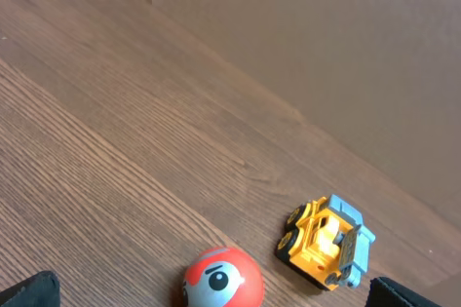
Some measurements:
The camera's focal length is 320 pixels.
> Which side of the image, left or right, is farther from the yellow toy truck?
Left.
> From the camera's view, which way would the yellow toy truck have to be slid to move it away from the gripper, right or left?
Right.
